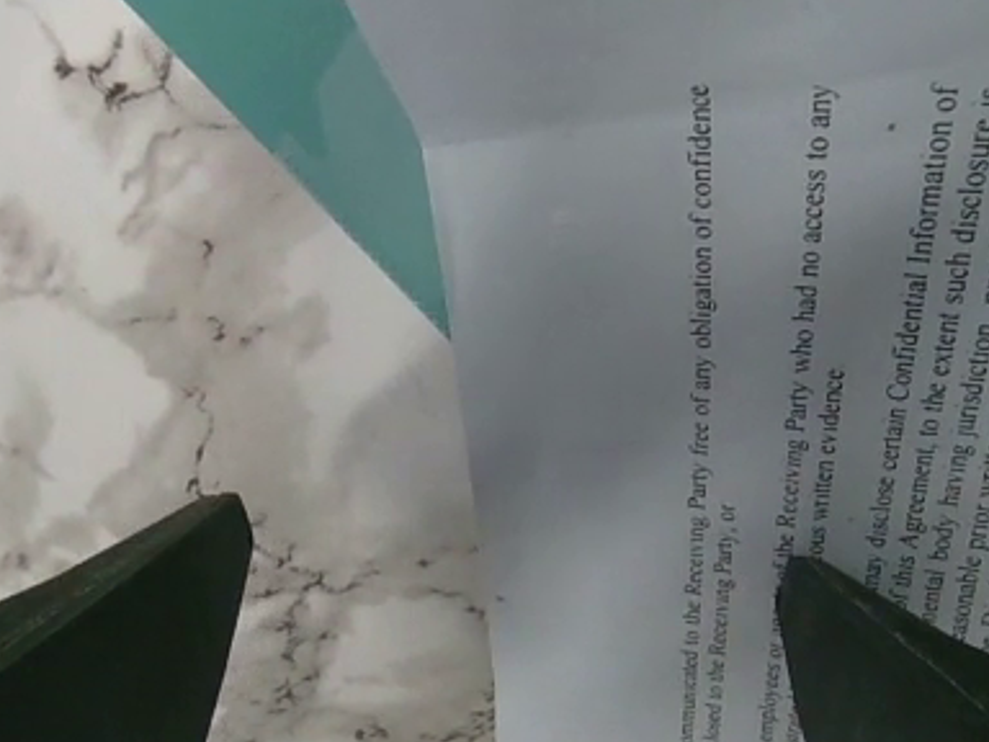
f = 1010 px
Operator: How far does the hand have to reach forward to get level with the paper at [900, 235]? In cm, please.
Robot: 1.9 centimeters
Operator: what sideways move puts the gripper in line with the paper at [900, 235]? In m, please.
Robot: right by 0.050 meters
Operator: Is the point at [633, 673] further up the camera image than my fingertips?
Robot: no
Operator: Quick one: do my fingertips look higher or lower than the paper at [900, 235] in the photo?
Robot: lower
